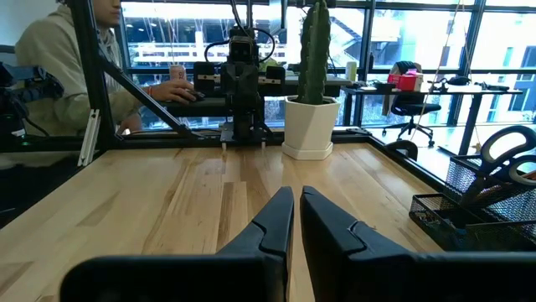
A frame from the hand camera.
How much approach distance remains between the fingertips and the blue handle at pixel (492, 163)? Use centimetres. 22.1
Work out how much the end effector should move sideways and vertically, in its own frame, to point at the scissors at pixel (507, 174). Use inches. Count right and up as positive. [+10.9, -3.4]
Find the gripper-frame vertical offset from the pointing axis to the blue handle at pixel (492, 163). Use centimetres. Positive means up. -7.8
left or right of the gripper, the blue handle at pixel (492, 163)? right
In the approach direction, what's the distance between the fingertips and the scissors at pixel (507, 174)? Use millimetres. 206
